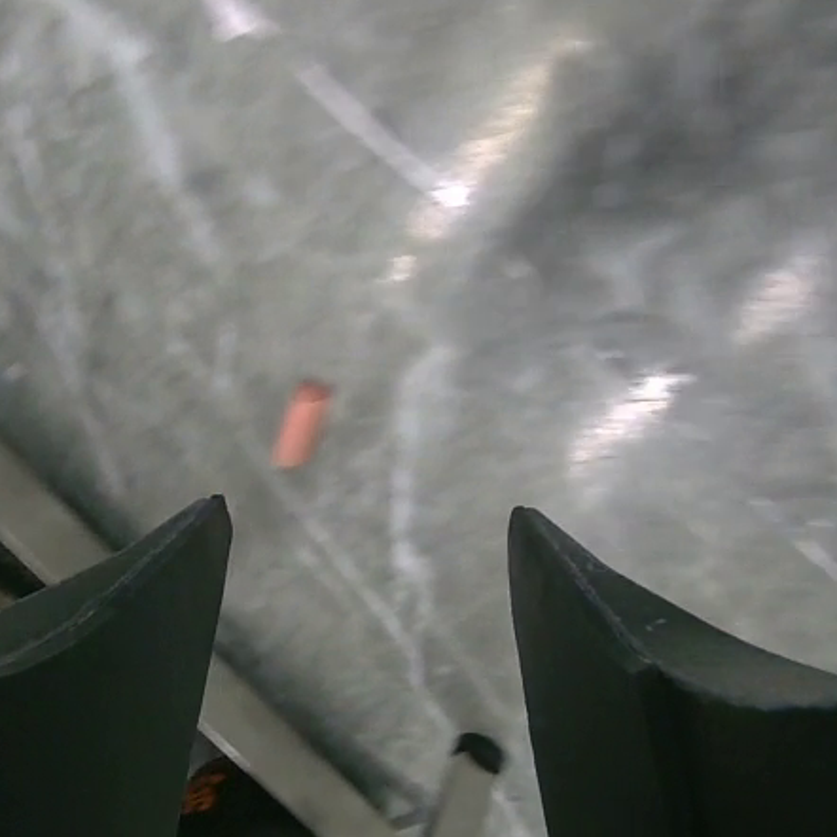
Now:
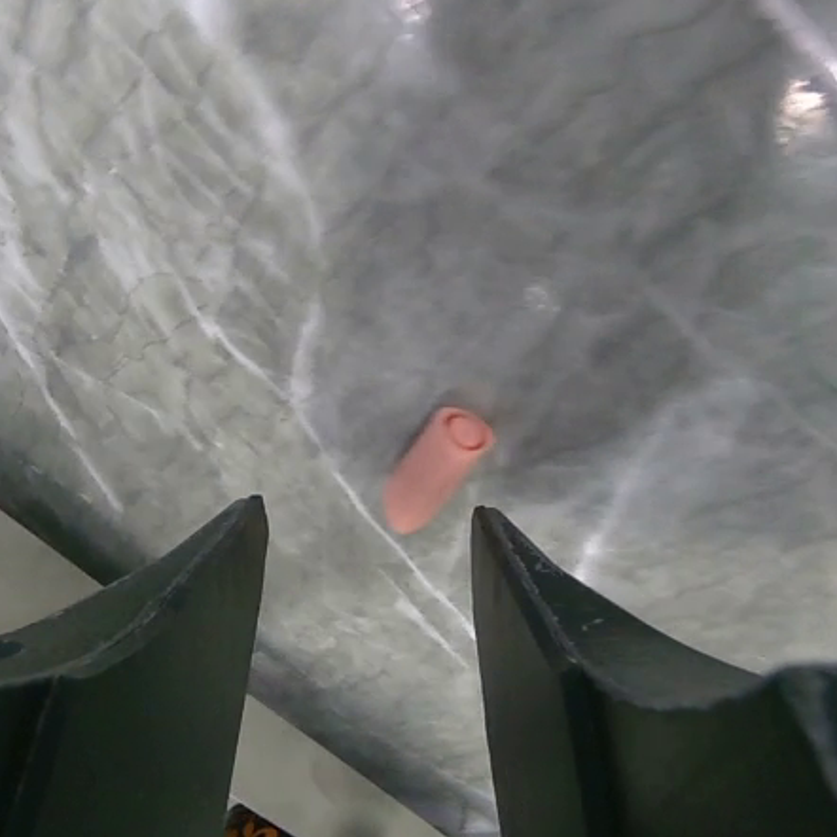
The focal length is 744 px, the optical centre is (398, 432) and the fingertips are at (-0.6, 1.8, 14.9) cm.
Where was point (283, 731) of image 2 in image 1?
[220, 681]
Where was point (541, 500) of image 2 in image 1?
[366, 446]
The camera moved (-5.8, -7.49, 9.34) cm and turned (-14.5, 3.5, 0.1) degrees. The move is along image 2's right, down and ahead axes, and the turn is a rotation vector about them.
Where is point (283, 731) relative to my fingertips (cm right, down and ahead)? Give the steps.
In image 1: (220, 681)
Lens distortion: small
With the camera's turn undone = (220, 681) rotated by (14.5, -3.5, -0.1) degrees = (181, 487)
Shift in y = 487 − 731 = -244 px
Pixels from centre = 487 − 432 = 55 px
Depth = (focal length × move down − pixels from centre × move ahead) / shift = (744 × (-7.49) − 55 × 9.34) / (-244) = (-5572.56 − 513.7) / (-244) = -6086.26 / (-244) = 24.9 cm
Right of the camera = (x − centre x) × depth / focal length = (283 − 398) × 24.9 / 744 = -3.8 cm
Down from the camera = (y − centre y) × depth / focal length = (731 − 432) × 24.9 / 744 = 10.0 cm
Offset = (right, down, depth) − fingertips = (-3.8, 10.0, 24.9) − (-0.6, 1.8, 14.9) = (-3.2, 8.2, 10.0) cm
Would closing now pinch that exact spot? no
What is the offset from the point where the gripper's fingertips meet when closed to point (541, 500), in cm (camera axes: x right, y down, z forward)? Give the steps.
In image 1: (366, 446)
Lens distortion: small
With the camera's turn undone = (366, 446) rotated by (14.5, -3.5, -0.1) degrees = (318, 254)
Shift in y = 254 − 500 = -246 px
Pixels from centre = 254 − 432 = -178 px
Depth = (focal length × move down − pixels from centre × move ahead) / shift = (744 × (-7.49) − (-178) × 9.34) / (-246) = (-5572.56 − (-1662.52)) / (-246) = -3910.04 / (-246) = 15.9 cm
Right of the camera = (x − centre x) × depth / focal length = (541 − 398) × 15.9 / 744 = 3.1 cm
Down from the camera = (y − centre y) × depth / focal length = (500 − 432) × 15.9 / 744 = 1.5 cm
Offset = (right, down, depth) − fingertips = (3.1, 1.5, 15.9) − (-0.6, 1.8, 14.9) = (3.7, -0.3, 1.0) cm
Would closing now pinch that exact spot? maybe
